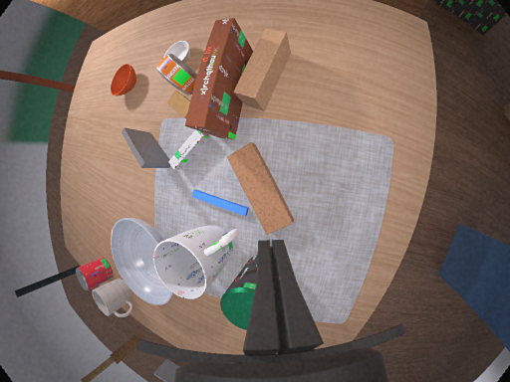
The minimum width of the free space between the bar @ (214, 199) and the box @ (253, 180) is 1.4 cm.
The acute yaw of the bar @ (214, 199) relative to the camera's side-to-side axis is 15 degrees.
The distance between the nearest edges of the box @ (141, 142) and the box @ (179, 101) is 7.1 cm.
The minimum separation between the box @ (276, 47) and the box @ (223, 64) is 0.7 cm.
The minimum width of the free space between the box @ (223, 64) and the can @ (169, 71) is 4.1 cm.
